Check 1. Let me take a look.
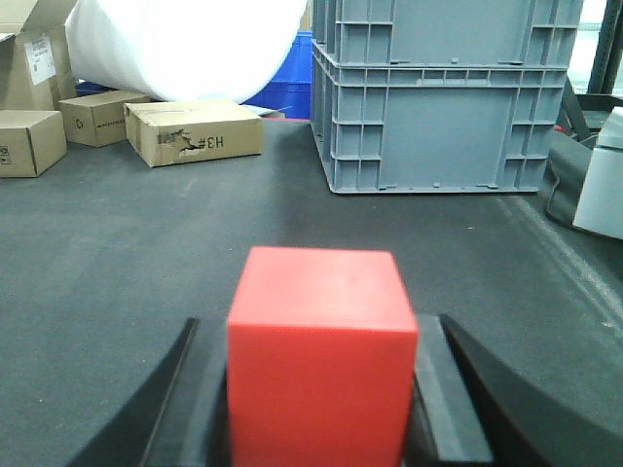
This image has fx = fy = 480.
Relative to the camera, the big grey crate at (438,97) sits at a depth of thirty-two inches.
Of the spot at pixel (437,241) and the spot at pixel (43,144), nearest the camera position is the spot at pixel (437,241).
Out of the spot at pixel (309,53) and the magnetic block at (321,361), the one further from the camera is the spot at pixel (309,53).
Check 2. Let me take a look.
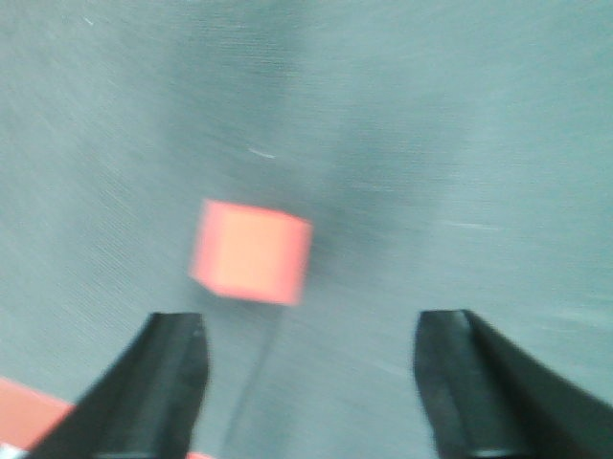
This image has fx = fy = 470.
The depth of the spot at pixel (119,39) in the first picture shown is forty-four inches.
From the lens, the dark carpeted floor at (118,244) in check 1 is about twenty-seven inches away.
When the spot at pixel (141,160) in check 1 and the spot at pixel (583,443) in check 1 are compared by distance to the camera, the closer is the spot at pixel (583,443) in check 1.
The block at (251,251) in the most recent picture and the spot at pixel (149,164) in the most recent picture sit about three inches from each other.
